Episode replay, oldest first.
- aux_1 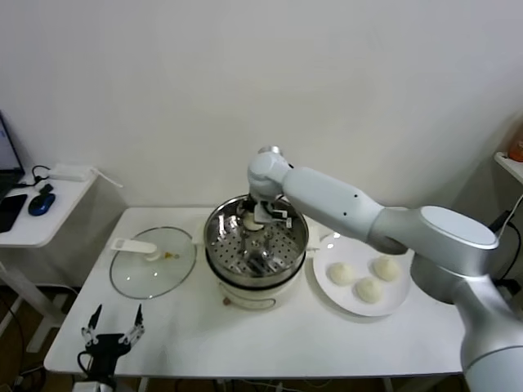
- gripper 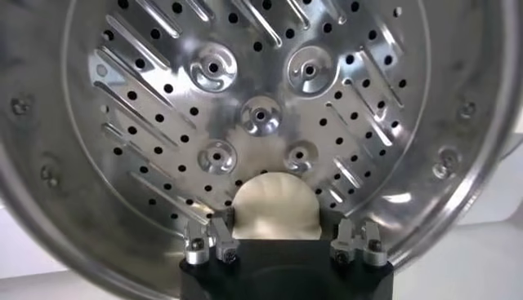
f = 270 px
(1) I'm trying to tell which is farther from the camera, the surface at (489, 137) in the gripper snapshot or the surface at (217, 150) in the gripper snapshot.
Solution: The surface at (217, 150) in the gripper snapshot
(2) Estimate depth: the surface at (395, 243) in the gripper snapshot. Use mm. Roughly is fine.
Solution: 210mm
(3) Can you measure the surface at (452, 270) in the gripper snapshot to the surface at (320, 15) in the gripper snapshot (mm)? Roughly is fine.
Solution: 479mm
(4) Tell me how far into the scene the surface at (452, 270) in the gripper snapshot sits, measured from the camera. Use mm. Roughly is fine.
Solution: 444mm
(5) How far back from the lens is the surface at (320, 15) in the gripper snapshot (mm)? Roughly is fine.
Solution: 186mm
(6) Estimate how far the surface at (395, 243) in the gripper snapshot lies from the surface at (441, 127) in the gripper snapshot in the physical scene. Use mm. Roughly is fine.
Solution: 99mm
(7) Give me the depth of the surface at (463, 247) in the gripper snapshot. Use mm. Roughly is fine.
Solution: 486mm
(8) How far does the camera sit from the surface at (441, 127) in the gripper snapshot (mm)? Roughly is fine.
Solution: 210mm
